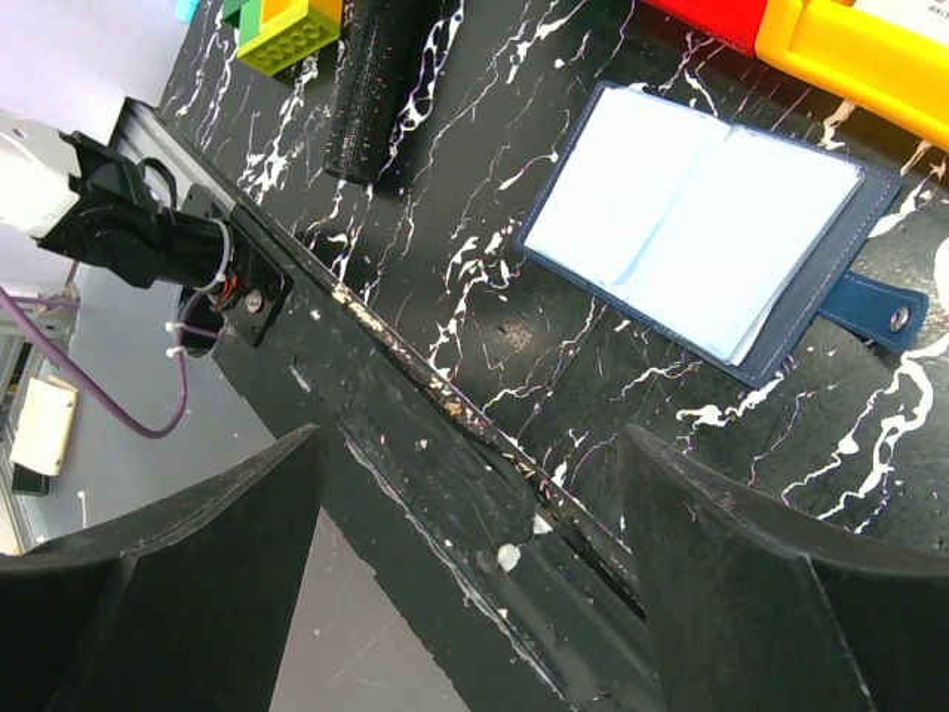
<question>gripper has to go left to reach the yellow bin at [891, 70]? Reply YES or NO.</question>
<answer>NO</answer>
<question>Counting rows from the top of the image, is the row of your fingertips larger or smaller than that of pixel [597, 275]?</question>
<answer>larger</answer>
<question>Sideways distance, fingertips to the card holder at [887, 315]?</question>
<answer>right: 16.0 centimeters</answer>
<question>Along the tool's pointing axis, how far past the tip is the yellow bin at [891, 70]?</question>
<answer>about 13.6 centimeters</answer>
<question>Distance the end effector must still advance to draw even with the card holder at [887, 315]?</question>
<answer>about 7.6 centimeters</answer>
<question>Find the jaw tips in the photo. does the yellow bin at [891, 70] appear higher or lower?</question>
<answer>higher</answer>
